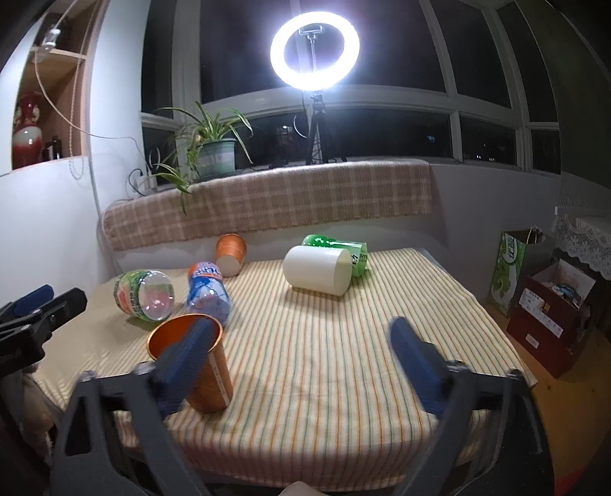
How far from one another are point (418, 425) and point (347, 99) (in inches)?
54.31

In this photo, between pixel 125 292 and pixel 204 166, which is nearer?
pixel 125 292

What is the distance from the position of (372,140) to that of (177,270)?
1.19 meters

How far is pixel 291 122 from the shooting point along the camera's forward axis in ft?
3.85

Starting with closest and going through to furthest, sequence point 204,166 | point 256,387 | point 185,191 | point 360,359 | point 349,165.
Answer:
point 256,387, point 360,359, point 185,191, point 349,165, point 204,166

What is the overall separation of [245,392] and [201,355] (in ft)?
0.53

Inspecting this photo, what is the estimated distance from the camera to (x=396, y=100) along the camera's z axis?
3.461 feet

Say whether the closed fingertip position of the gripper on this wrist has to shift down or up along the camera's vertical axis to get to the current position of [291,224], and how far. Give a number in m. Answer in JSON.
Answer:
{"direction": "up", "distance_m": 0.105}

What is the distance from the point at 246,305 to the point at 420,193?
456mm

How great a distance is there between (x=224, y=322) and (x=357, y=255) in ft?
0.79

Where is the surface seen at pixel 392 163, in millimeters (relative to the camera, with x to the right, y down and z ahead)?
(210, -209, 483)

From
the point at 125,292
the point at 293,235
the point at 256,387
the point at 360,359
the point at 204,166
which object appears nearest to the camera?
the point at 256,387

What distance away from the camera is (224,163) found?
0.63 meters

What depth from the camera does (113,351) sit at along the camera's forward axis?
0.26 m

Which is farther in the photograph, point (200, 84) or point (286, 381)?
point (200, 84)

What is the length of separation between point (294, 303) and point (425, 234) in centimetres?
40.0

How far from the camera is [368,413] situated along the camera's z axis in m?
0.17

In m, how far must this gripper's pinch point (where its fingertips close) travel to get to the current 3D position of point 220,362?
0.10

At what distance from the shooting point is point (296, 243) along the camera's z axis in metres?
0.56

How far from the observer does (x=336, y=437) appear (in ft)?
0.51

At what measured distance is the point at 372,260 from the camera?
47.4 centimetres

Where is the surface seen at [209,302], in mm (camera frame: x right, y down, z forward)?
(-121, 65, 293)

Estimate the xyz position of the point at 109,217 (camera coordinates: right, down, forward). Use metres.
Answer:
(-0.587, -0.113, 0.539)

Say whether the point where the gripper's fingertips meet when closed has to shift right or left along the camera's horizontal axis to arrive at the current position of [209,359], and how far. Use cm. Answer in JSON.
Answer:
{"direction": "left", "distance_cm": 7.4}

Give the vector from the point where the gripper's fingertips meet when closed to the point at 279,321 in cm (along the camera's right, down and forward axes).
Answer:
(-3.1, 6.0, 19.5)

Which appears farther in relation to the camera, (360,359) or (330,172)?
(330,172)

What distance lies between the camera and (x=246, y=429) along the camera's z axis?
16.7cm
